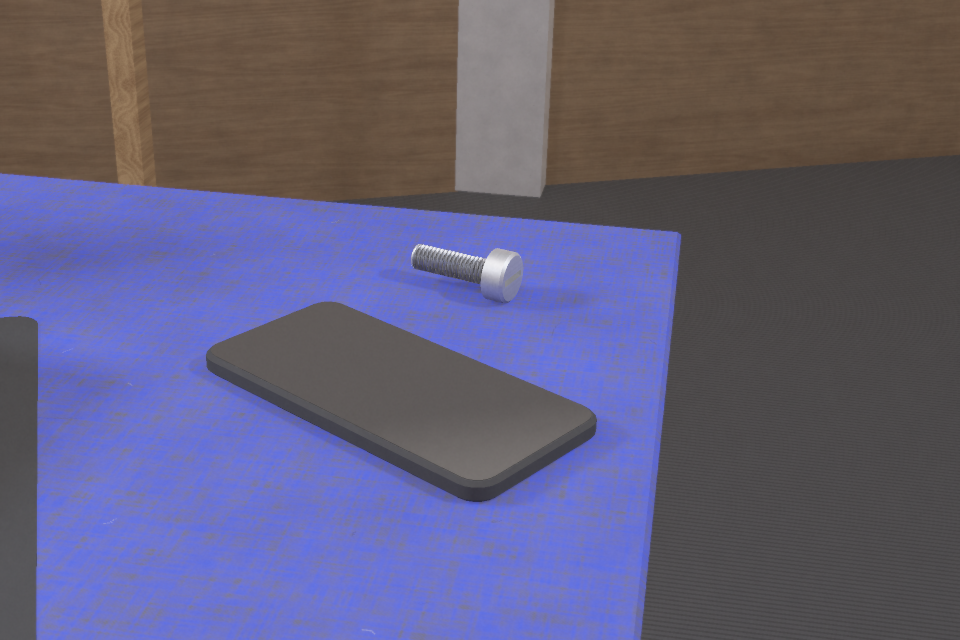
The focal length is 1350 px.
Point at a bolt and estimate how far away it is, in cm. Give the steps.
Position in the image: (485, 273)
Edges: (411, 255), (521, 280)
Apparent size = √((521 - 411)² + (280 - 255)²) = 113 px
Physical size ≈ 5.1 cm
Distance = focal length · physical size / apparent size = 1350 · 5.1 / 113 = 60.9 cm
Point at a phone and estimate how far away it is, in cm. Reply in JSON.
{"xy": [405, 398], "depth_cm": 49.1}
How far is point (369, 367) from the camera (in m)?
0.513
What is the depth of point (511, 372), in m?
0.530
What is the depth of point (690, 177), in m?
3.408
